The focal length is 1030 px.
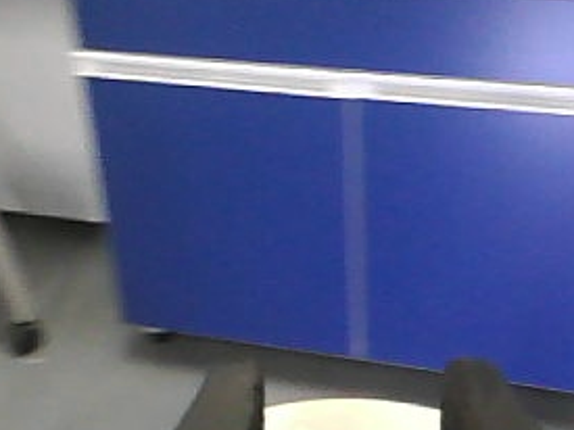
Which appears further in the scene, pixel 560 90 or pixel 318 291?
pixel 318 291

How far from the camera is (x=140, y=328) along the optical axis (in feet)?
5.82

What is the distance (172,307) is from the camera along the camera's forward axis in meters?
1.62

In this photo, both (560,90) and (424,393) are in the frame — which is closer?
(560,90)

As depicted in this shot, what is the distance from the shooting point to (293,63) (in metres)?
1.30

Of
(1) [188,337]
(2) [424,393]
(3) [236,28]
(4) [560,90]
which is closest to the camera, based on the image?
(4) [560,90]

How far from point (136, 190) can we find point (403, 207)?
1.324 ft

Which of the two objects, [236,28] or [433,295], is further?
[433,295]

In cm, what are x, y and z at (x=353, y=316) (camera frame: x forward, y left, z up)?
(149.5, -9.8, -14.6)

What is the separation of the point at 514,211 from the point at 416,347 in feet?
0.94

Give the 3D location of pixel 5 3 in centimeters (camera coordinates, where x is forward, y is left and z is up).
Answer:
(186.4, 49.8, 37.8)

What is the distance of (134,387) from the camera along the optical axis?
164.6cm

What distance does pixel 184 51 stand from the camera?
135.2 cm

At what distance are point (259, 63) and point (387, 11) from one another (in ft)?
0.63

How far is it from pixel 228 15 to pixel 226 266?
40.0 centimetres

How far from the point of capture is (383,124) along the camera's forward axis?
1.30m

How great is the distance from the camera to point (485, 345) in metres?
1.44

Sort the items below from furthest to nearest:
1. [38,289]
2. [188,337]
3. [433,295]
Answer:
[38,289] > [188,337] > [433,295]

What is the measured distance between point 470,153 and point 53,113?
958 millimetres

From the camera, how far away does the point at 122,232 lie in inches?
61.71

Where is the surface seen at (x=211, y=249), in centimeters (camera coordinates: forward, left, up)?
(152.3, 10.9, -5.0)

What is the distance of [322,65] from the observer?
50.81 inches

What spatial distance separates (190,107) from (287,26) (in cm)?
19.8
